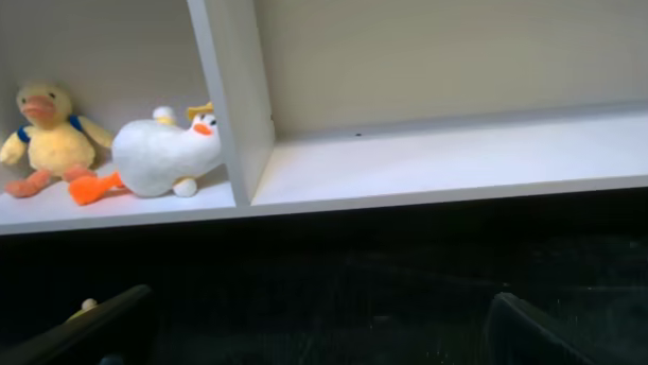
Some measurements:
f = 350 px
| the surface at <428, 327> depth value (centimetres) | 28 |
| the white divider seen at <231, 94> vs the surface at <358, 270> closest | white divider seen at <231, 94> |
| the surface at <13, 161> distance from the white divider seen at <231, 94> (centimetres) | 31 |
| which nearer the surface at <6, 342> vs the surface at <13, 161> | surface at <6, 342> |
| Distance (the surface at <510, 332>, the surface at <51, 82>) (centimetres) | 55 |
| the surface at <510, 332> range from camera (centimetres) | 8 |
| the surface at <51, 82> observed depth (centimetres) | 44 |
